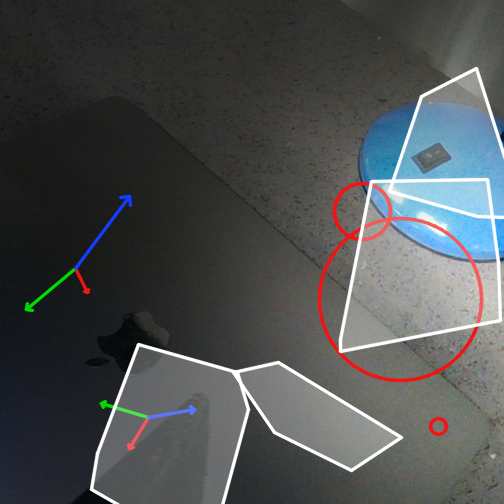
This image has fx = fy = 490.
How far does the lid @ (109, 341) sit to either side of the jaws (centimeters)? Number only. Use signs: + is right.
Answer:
-10.7
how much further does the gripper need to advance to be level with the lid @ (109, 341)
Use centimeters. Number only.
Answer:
11.4
